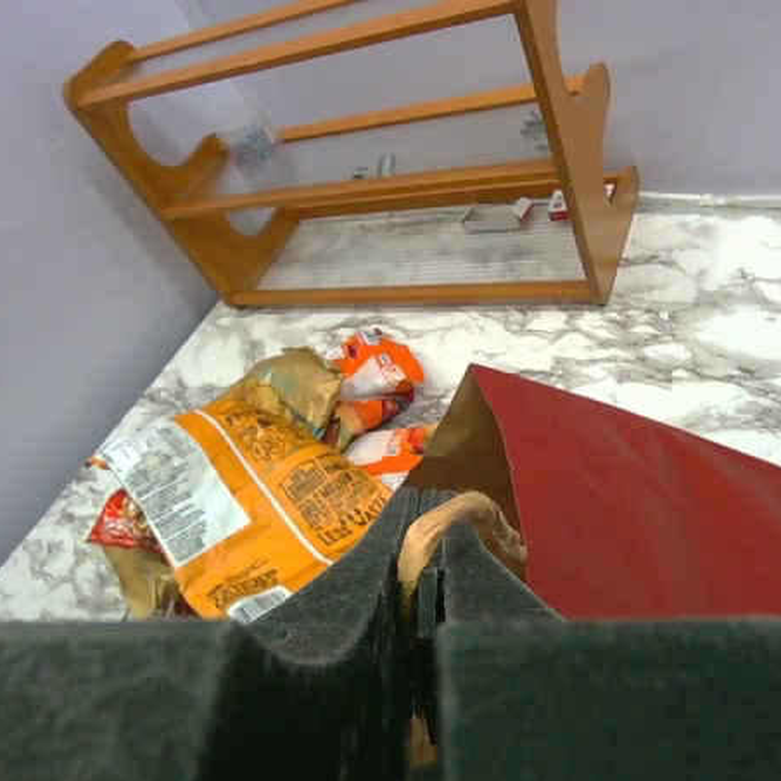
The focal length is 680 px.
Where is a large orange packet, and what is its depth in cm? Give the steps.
Pixel: (253, 505)
Edges: (161, 545), (325, 444)
Size in the image = √((325 - 161)² + (545 - 444)²) = 193 px
True size ≈ 14.4 cm
Distance = focal length · true size / size in the image = 680 · 14.4 / 193 = 50.7 cm
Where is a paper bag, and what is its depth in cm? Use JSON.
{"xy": [648, 519], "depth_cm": 23.7}
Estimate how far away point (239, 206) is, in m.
0.71
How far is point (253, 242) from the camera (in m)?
0.89
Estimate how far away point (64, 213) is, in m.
0.76
